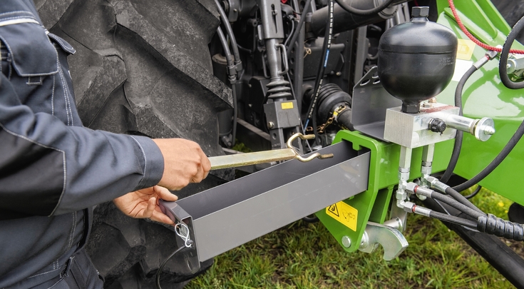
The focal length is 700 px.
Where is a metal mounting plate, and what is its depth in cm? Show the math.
Location: (371, 105)
Endpoints: (371, 135), (373, 66)
Span in pixels = sqrt((373 - 371)**2 + (135 - 66)**2) = 69 px
Actual span ~ 13.5 cm
Distance = focal length * actual span / span in pixels = 700 * 13.5 / 69 = 137.0 cm
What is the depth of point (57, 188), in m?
1.040
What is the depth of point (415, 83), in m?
1.191
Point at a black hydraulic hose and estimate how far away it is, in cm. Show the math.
Location: (231, 78)
Endpoints: (219, 26), (234, 145)
Span in pixels = sqrt((234 - 219)**2 + (145 - 26)**2) = 120 px
Actual span ~ 26.9 cm
Distance = focal length * actual span / span in pixels = 700 * 26.9 / 120 = 156.9 cm
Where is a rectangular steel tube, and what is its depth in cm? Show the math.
Location: (274, 198)
Endpoints: (194, 228), (368, 161)
Span in pixels = sqrt((368 - 194)**2 + (228 - 161)**2) = 186 px
Actual span ~ 33.2 cm
Distance = focal length * actual span / span in pixels = 700 * 33.2 / 186 = 124.9 cm
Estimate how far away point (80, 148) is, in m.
1.064
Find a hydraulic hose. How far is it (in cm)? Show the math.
Location: (459, 105)
Endpoints: (445, 182), (487, 52)
Span in pixels = sqrt((487 - 445)**2 + (182 - 52)**2) = 137 px
Actual span ~ 25.7 cm
Distance = focal length * actual span / span in pixels = 700 * 25.7 / 137 = 131.3 cm
